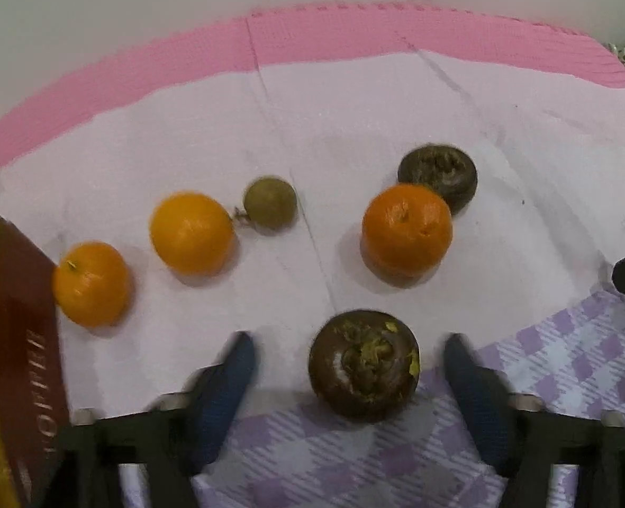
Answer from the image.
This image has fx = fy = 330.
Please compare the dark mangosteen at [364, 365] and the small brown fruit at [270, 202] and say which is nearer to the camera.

The dark mangosteen.

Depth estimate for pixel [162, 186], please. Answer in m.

Roughly 0.175 metres.

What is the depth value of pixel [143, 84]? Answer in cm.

Roughly 24.2 centimetres.

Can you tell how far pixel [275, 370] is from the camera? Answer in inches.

Roughly 4.9 inches.

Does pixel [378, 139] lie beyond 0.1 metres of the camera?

Yep.

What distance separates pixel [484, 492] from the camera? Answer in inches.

Roughly 3.6 inches.

